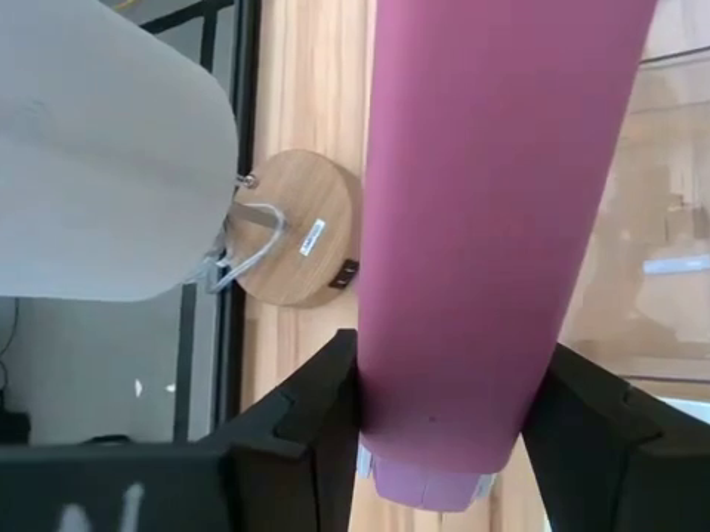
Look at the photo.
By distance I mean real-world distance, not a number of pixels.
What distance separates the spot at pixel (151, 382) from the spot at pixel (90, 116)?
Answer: 1912 mm.
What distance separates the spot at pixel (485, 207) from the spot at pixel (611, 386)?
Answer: 36 mm.
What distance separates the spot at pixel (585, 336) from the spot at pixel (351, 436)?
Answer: 286 mm.
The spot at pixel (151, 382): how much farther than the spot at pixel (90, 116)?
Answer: 1715 mm.
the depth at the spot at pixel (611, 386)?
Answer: 72 mm.
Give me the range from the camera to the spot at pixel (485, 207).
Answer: 64 mm.
